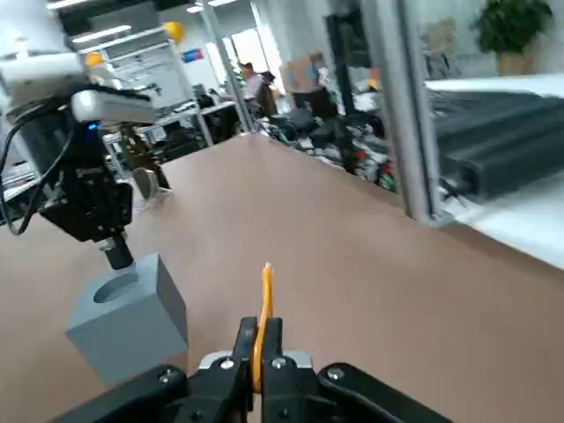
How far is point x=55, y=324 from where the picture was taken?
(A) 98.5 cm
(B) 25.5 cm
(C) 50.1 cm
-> (C) 50.1 cm
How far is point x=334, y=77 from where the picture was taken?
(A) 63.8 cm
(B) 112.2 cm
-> (B) 112.2 cm
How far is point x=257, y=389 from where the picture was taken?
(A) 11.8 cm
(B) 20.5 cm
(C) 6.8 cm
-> (A) 11.8 cm
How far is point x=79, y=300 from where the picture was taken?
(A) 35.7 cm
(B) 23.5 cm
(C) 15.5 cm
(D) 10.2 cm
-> (A) 35.7 cm
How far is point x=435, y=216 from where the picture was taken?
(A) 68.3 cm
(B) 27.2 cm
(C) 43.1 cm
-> (C) 43.1 cm
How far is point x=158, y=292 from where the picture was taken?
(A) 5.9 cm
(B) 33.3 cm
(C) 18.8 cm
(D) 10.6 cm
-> (B) 33.3 cm
